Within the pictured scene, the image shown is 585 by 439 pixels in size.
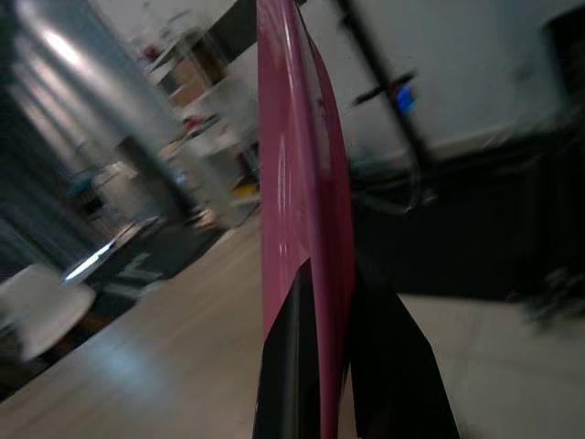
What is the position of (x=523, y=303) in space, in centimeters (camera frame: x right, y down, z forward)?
(54.2, 21.1, 88.2)

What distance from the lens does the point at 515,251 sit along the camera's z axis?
0.91 metres

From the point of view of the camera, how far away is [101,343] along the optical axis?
0.70m

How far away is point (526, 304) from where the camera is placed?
0.88m

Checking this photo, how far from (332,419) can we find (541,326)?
1.01 metres

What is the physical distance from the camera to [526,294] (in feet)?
2.88

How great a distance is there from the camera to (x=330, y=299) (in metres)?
0.07

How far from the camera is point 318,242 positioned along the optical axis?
0.07 m

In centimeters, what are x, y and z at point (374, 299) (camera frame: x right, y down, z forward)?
(1.6, 1.7, 7.6)

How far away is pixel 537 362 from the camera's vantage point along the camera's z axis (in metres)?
0.82

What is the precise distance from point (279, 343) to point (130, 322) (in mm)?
723

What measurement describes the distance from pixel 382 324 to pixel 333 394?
16 millimetres

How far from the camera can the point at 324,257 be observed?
0.07 metres

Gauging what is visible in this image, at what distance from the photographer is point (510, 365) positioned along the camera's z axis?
0.84 meters

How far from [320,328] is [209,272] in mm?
623

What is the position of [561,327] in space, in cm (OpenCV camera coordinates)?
(60.5, 25.8, 84.5)

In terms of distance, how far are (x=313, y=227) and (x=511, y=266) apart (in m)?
0.99
